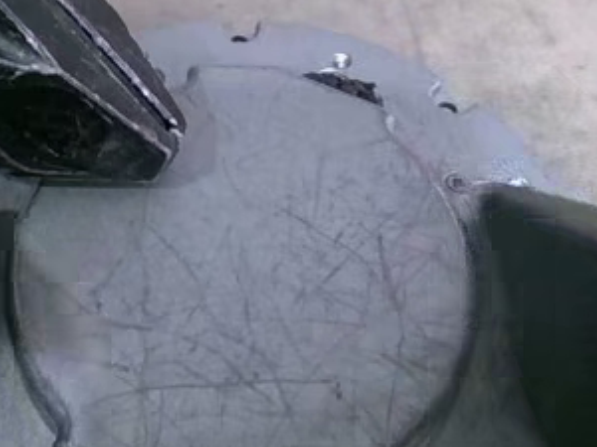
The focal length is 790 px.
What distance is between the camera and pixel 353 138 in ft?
0.366

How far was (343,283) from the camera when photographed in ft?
0.325

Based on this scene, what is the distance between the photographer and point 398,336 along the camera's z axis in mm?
97

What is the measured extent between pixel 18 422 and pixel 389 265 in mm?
48

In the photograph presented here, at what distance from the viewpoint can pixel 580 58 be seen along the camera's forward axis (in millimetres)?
194

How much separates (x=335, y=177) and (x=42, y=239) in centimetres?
3.9

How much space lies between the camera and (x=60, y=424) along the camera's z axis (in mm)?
87

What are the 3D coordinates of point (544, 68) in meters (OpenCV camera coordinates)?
(0.056, -0.036, 0.190)

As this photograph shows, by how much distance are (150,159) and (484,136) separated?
0.050 metres

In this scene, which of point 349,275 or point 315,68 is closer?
point 349,275

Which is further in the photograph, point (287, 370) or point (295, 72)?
point (295, 72)

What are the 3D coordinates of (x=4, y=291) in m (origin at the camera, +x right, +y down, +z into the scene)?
(-0.036, 0.009, 0.094)

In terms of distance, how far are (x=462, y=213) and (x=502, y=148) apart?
0.016 meters

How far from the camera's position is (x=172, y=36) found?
12.3cm

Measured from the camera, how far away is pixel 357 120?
11.4 centimetres

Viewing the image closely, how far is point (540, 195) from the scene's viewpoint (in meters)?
0.104

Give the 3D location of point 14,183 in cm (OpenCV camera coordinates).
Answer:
(-3.9, -0.5, 10.4)

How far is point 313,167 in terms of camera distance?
0.355 ft

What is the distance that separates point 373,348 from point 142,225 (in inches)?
1.26

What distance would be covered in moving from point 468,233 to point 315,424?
0.033 meters

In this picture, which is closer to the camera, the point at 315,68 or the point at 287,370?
the point at 287,370
